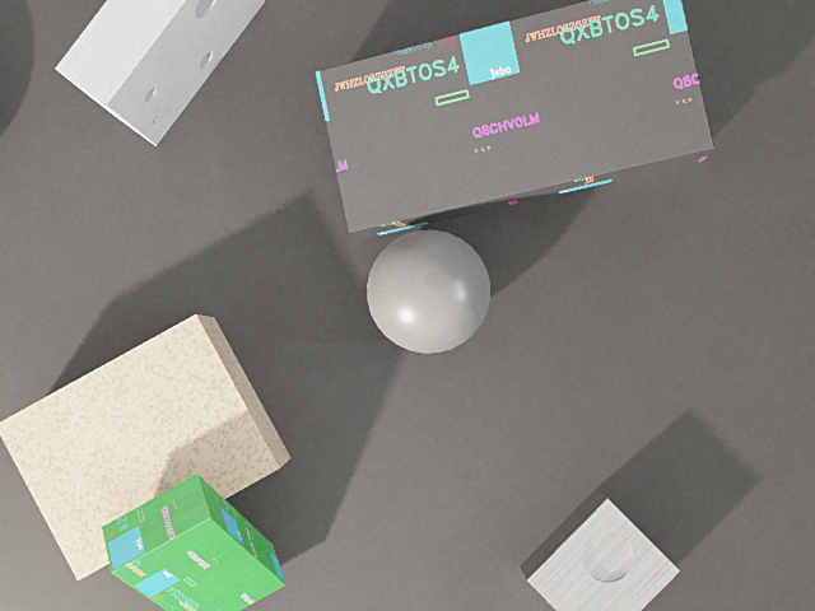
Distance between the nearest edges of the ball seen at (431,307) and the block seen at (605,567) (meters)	0.113
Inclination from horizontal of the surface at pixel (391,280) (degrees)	38
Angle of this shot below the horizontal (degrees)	87
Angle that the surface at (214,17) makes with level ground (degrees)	90
